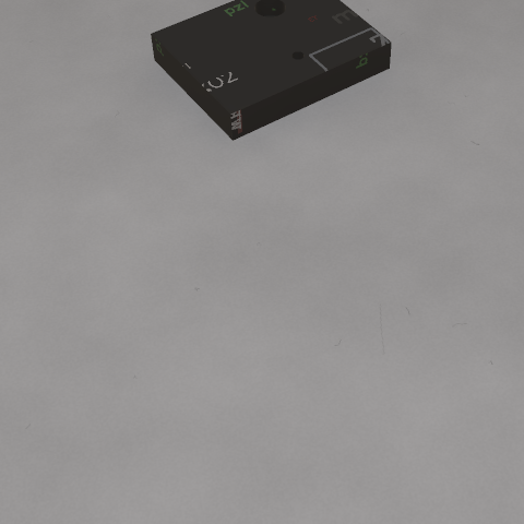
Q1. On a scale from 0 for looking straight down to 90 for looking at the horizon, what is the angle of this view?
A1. 41 deg

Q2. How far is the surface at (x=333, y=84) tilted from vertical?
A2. 0 deg

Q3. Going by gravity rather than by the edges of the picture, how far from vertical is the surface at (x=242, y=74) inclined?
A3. 90 deg

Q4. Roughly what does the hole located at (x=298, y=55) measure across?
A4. 0.4 cm

